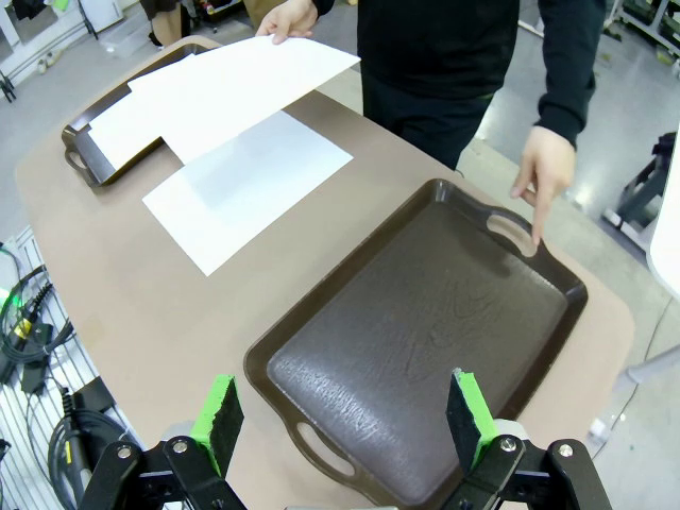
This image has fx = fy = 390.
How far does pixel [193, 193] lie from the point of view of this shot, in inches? 21.1
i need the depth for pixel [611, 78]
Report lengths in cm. 178.8
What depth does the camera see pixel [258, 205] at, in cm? 51.6
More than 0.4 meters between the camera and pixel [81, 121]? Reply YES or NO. YES
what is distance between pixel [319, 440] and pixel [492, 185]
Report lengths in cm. 147.3
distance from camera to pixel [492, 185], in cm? 155.9
